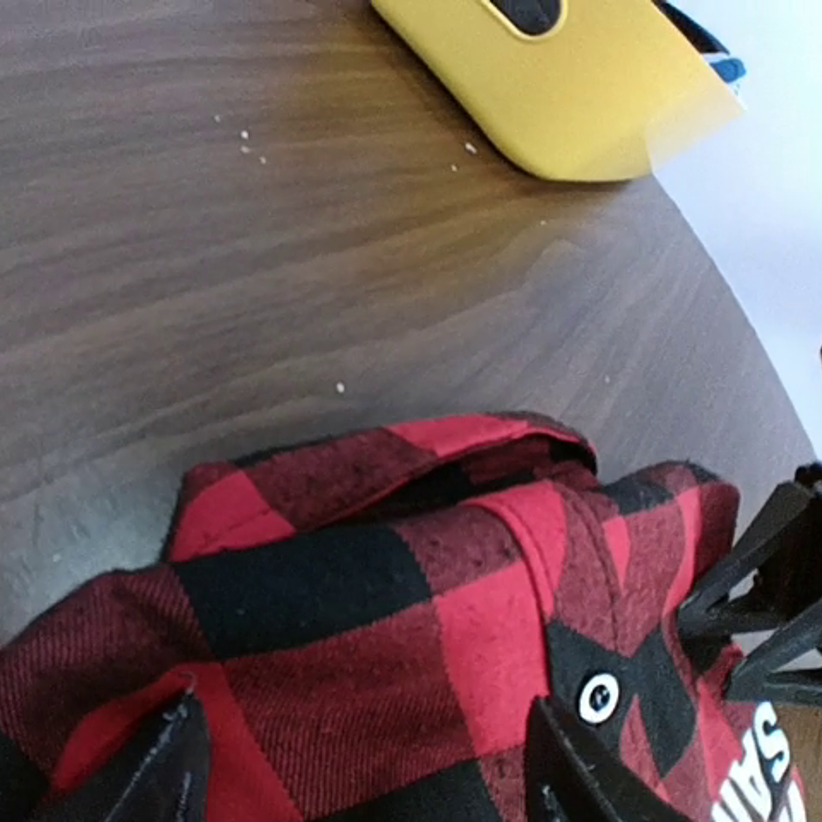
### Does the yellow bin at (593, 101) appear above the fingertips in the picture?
Yes.

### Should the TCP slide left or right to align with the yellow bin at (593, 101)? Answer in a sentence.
Relative to the gripper, the yellow bin at (593, 101) is on the right.

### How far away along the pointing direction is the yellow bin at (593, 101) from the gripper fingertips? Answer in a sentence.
In the pointing direction, the distance still to close between the jaws and the yellow bin at (593, 101) is 205 millimeters.

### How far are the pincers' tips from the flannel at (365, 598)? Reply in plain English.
Straight-line range from the fingertips to the flannel at (365, 598): 25 millimeters.

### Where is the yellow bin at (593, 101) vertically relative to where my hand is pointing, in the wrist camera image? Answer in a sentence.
The TCP, moving up or down in the tool frame to center on the yellow bin at (593, 101), needs to go 133 millimeters up.

